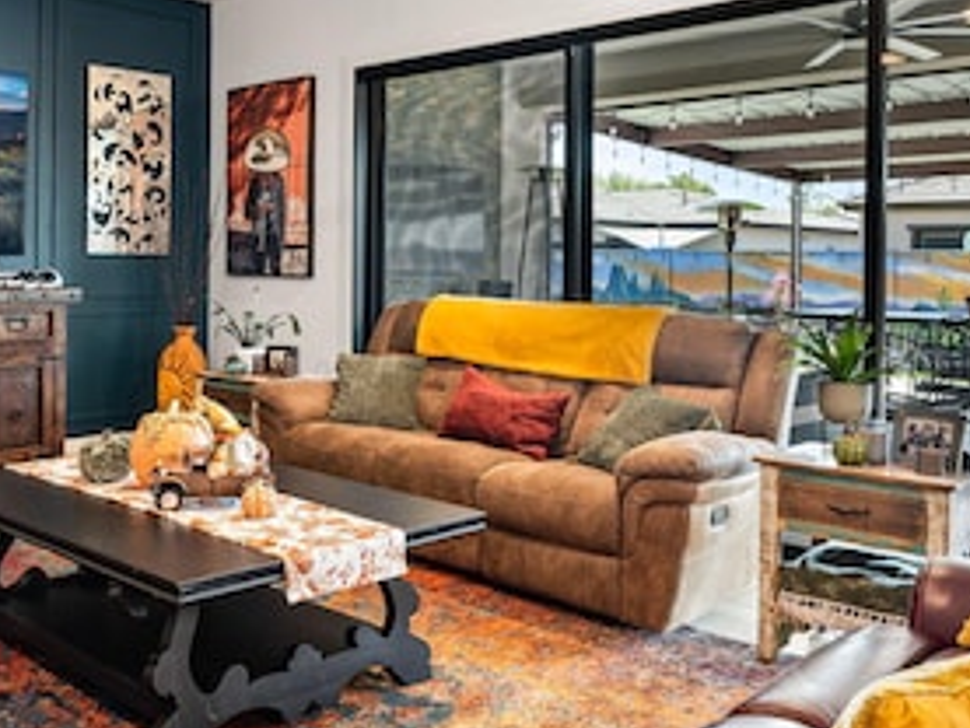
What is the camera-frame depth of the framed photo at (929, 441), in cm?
313.9
